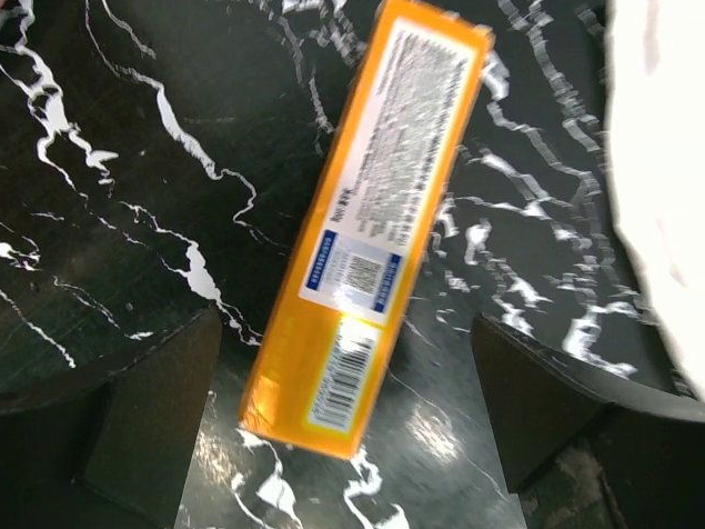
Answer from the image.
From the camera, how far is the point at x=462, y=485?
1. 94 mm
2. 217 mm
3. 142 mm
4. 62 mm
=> 2
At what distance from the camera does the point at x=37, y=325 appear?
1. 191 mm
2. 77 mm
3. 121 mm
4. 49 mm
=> 1
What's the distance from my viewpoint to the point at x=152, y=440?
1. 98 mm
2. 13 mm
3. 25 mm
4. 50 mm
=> 1
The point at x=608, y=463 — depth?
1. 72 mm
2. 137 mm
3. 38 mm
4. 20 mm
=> 1
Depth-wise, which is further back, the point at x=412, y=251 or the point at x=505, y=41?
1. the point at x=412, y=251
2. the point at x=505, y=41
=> 2
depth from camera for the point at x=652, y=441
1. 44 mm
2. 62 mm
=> 2
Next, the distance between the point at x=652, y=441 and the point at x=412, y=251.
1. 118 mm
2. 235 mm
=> 1
